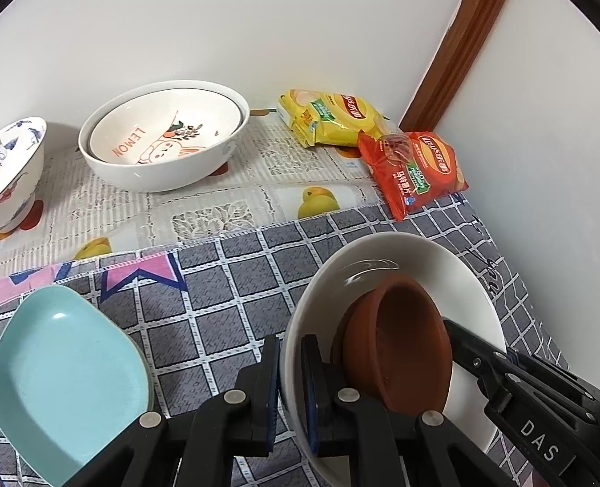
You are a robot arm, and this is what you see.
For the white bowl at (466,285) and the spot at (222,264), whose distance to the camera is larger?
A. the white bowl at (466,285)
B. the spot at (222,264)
B
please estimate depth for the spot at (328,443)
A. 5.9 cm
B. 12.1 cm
A
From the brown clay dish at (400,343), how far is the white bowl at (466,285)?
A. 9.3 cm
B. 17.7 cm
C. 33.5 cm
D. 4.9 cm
D
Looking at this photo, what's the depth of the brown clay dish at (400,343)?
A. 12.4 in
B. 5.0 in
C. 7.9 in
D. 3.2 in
B
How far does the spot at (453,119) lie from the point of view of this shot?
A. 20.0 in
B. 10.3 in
A
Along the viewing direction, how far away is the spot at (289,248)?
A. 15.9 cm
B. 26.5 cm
B
